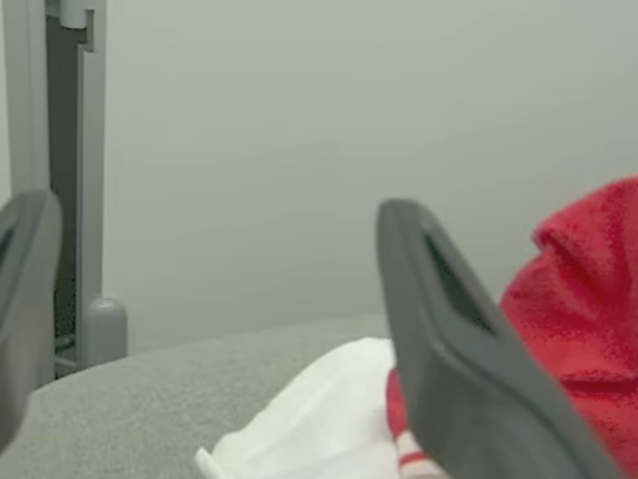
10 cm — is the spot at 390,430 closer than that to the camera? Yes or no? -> No
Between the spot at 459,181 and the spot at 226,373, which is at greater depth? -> spot at 459,181
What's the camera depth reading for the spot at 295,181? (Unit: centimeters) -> 75.7
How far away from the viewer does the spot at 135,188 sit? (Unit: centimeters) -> 68.3
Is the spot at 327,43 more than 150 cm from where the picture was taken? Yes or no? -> No
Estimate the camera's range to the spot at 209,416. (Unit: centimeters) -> 39.8
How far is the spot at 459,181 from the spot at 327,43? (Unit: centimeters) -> 22.5
